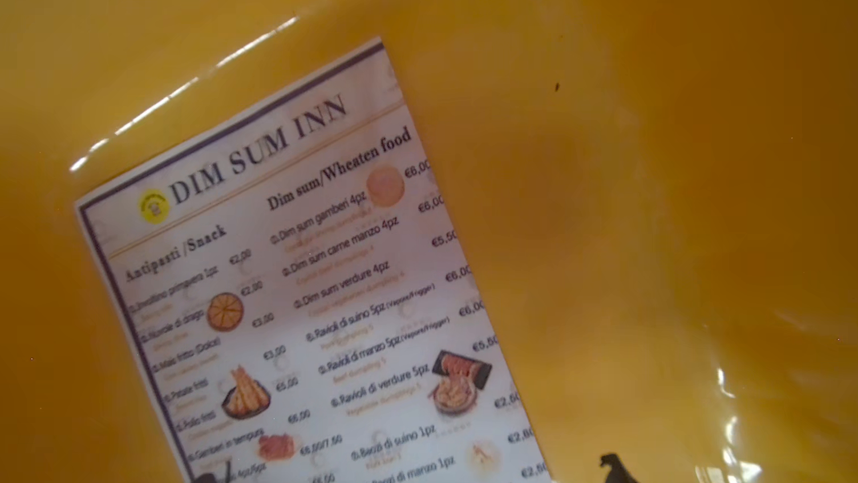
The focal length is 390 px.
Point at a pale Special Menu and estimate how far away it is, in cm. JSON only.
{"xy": [279, 257], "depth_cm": 14.6}
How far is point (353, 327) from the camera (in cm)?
14.4
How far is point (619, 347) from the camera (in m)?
0.131
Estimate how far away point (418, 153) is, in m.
0.135
